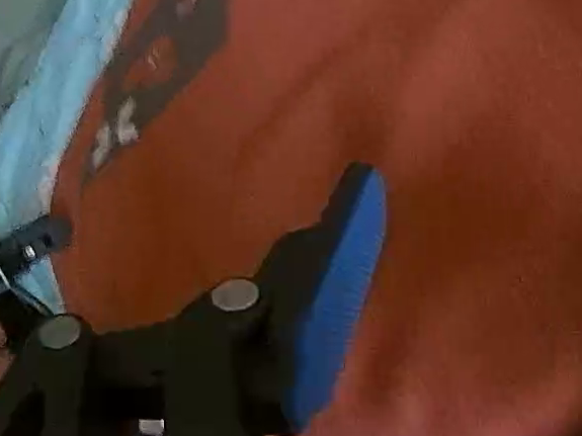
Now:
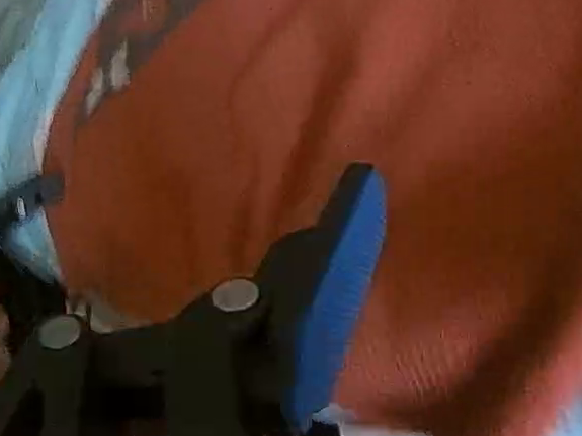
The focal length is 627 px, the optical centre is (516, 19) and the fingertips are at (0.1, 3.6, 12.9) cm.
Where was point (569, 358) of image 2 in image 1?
out of view
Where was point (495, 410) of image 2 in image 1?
out of view
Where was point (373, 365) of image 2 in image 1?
out of view
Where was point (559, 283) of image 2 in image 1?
out of view
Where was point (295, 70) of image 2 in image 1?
[312, 136]
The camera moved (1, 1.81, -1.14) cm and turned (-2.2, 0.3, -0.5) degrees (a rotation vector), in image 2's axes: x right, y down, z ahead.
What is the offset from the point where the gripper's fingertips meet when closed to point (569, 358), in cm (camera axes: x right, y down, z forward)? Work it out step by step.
Match in image 1: out of view, so can't triangulate
Depth by eye ~ 12.4 cm
Right of the camera ~ 1.2 cm
Down from the camera ~ 7.5 cm
From the fingertips = (right, down, depth) - fingertips = (1.2, 7.5, 12.4) - (0.1, 3.6, 12.9) = (1.1, 3.9, -0.5) cm
Would closing now pinch that exact spot? no
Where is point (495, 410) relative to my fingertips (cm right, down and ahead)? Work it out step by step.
Match in image 1: out of view, so can't triangulate
Depth by eye ~ 12.5 cm
Right of the camera ~ -0.5 cm
Down from the camera ~ 9.1 cm
From the fingertips = (right, down, depth) - fingertips = (-0.5, 9.1, 12.5) - (0.1, 3.6, 12.9) = (-0.6, 5.5, -0.4) cm
Would closing now pinch that exact spot? no
